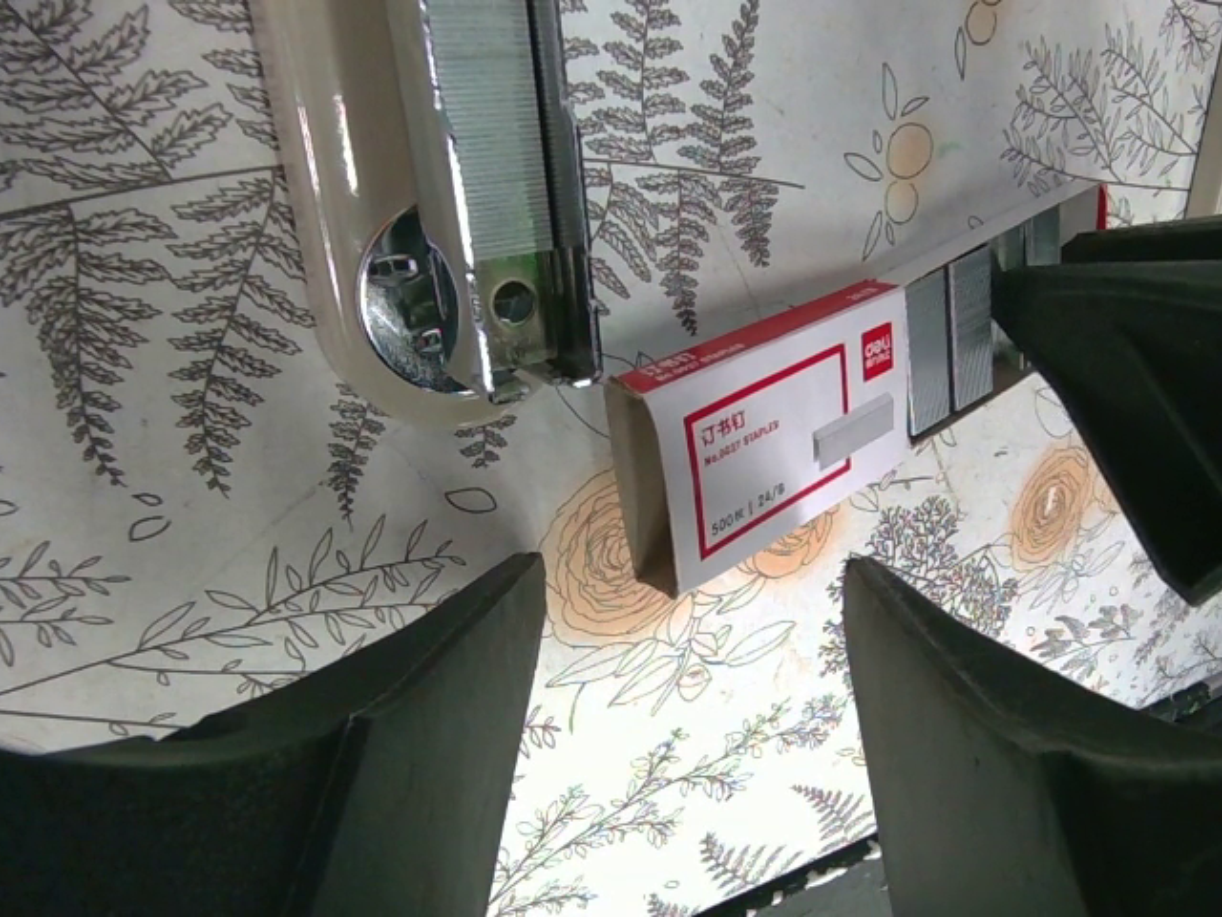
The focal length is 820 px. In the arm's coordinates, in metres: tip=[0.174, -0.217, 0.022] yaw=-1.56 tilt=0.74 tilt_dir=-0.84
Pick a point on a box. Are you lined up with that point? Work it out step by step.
Box: pixel (755, 421)
Spot straight below the gripper: (694, 570)
Offset right in the picture ≈ 0.011 m
Offset up in the picture ≈ 0.027 m
Picture right, in the arm's axes = (cos(yaw), sin(yaw)) = (cos(-1.56), sin(-1.56)) = (0.011, -1.000)
Picture up, in the arm's axes = (-sin(yaw), cos(yaw)) = (1.000, 0.011)
Move = offset right × picture right + offset up × picture up = 0.011 × (0.011, -1.000) + 0.027 × (1.000, 0.011) = (0.027, -0.011) m
Target = tip + move = (0.174, -0.217) + (0.027, -0.011) = (0.201, -0.228) m
Distance to move = √(0.027² + (-0.011)²) = 0.029 m
Lined up (within 0.02 m)? 0.029 ≥ 0.02, so no
